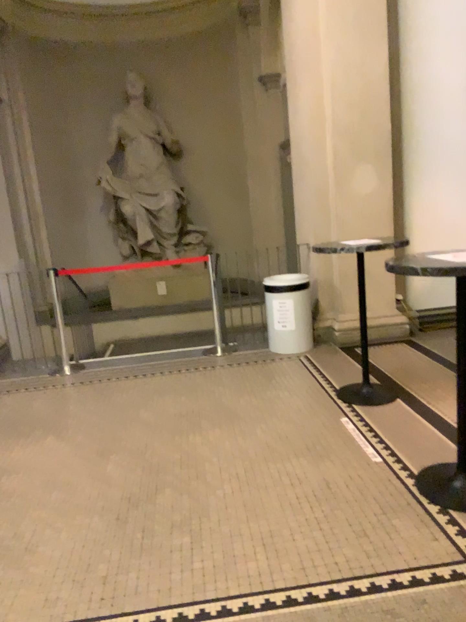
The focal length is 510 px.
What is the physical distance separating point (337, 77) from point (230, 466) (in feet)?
12.0

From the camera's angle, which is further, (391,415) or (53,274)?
(53,274)

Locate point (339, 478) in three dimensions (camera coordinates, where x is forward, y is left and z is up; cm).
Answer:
(266, -56, -91)

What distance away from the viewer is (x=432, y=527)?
219 centimetres

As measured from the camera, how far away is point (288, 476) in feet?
8.95

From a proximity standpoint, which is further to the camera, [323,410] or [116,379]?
[116,379]

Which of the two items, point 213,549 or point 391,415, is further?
point 391,415

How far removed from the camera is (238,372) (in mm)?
4586

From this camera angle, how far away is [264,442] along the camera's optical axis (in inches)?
124

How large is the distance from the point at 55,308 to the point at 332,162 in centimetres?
299

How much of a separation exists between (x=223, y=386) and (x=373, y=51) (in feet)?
10.8

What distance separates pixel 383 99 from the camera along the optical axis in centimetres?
470

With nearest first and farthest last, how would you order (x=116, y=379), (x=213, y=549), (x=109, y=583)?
(x=109, y=583)
(x=213, y=549)
(x=116, y=379)

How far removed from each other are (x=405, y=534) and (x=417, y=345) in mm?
2877

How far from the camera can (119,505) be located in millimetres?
2598

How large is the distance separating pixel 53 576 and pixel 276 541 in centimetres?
95

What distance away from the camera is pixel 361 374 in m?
3.88

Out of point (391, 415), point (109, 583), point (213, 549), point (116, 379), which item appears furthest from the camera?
point (116, 379)

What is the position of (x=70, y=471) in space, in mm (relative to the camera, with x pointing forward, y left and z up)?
(3010, 952, -985)

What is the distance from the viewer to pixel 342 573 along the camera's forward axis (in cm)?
198

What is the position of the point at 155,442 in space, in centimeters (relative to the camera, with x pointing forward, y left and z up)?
(330, 49, -89)

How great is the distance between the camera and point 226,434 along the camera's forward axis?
3312mm

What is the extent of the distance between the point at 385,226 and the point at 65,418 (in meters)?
3.37
